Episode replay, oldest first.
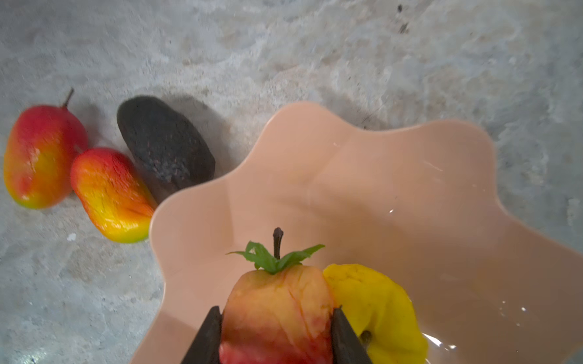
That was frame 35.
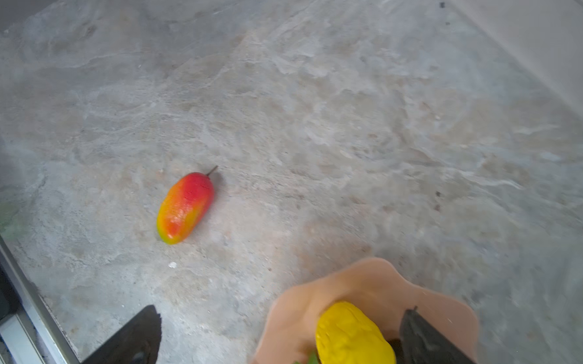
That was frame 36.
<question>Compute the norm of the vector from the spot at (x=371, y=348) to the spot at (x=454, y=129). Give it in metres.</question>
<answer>0.312 metres</answer>
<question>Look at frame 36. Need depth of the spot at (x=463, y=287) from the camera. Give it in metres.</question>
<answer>0.278 metres</answer>
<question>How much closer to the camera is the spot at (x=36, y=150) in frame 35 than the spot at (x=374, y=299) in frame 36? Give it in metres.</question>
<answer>0.077 metres</answer>
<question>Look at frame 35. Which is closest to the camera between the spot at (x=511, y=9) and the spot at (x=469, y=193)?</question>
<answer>the spot at (x=469, y=193)</answer>
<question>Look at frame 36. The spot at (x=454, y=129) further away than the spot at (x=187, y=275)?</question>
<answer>yes</answer>
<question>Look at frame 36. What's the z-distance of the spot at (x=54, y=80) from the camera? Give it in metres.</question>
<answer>0.337 metres</answer>
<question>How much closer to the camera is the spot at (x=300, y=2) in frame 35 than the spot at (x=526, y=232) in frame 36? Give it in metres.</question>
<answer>0.078 metres</answer>
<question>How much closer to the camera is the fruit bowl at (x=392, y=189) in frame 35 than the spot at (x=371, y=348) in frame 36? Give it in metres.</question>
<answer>0.033 metres</answer>
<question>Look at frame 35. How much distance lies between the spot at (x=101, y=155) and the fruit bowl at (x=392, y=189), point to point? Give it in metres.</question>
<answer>0.232 metres</answer>
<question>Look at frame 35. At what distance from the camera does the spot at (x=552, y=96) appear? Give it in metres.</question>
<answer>0.192 metres</answer>
